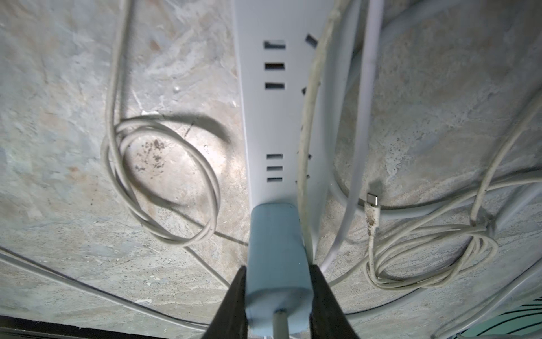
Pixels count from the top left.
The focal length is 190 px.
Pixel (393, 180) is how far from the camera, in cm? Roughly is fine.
About 14 cm from the camera.
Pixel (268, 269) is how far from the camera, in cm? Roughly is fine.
About 7 cm from the camera.
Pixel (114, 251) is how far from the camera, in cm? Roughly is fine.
About 16 cm from the camera.
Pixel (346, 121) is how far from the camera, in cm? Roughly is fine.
About 12 cm from the camera.
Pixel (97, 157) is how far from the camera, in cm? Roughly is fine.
About 12 cm from the camera.
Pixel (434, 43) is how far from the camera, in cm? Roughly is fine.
About 10 cm from the camera.
